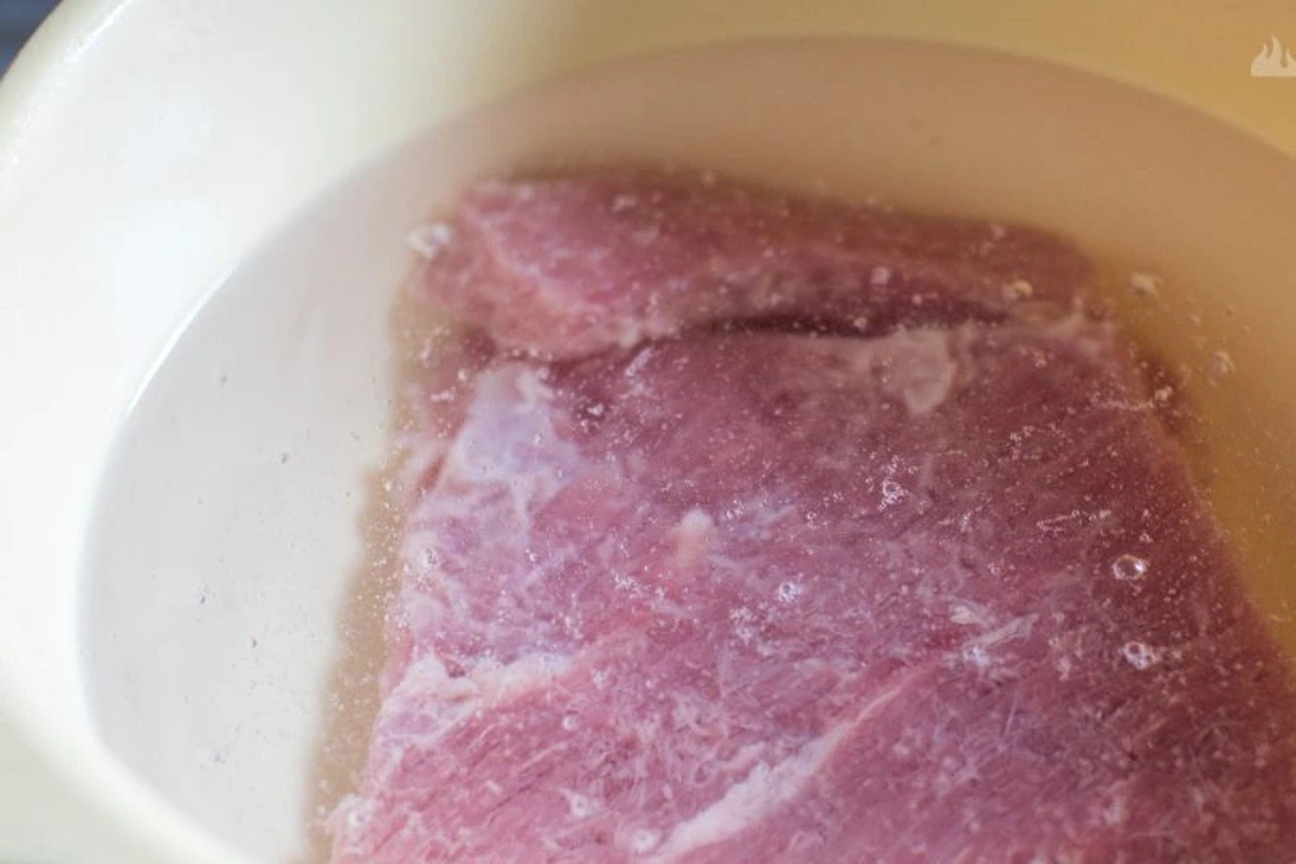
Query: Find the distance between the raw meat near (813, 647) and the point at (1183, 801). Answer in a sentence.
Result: Measured point to point, the raw meat near (813, 647) and the point at (1183, 801) are 63 millimetres apart.
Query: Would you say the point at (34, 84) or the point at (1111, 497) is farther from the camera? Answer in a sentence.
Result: Of the point at (34, 84) and the point at (1111, 497), the more distant from the viewpoint is the point at (1111, 497).
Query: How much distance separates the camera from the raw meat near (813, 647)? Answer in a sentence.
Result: The z-distance from the camera to the raw meat near (813, 647) is 325 millimetres.
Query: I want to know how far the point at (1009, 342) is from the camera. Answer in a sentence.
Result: The camera depth at the point at (1009, 342) is 369 millimetres.
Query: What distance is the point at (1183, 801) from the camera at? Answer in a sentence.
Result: From the lens, the point at (1183, 801) is about 302 millimetres away.
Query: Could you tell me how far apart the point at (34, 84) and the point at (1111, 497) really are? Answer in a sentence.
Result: The estimated distance from the point at (1111, 497) to the point at (34, 84) is 176 millimetres.
